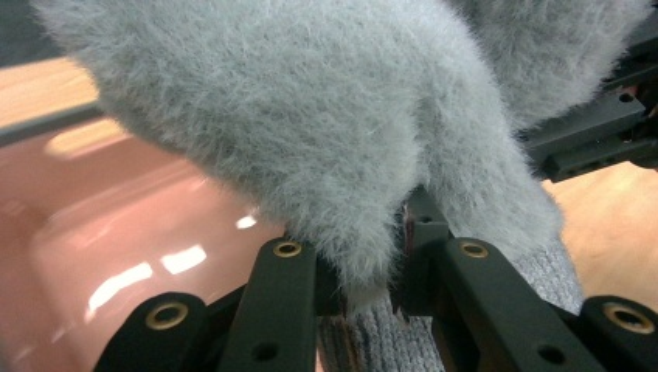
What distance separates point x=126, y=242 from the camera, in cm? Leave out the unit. 26.9
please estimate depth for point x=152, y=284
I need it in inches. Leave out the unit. 10.1
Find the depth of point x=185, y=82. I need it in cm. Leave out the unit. 7.6
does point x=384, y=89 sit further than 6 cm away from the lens Yes
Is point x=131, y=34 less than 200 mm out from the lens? Yes
